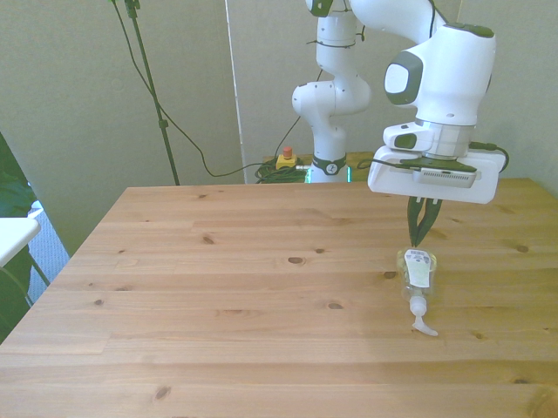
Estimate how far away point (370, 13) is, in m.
0.66
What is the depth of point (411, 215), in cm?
59.6
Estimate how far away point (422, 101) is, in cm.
52.2
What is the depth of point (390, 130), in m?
0.56
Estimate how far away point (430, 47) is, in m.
0.50
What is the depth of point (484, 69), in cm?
46.2
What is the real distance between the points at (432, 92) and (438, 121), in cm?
4.2
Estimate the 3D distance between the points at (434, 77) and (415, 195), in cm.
18.6
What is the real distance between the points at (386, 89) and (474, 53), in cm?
14.9
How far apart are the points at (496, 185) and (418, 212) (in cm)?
12.1
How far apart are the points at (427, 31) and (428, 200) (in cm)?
32.7
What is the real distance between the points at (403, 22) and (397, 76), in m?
0.19
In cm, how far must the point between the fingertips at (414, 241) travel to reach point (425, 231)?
3.3
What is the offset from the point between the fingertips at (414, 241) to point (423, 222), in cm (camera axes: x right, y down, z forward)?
0.4, -3.6, -2.9
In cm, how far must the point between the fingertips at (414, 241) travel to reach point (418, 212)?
6.3
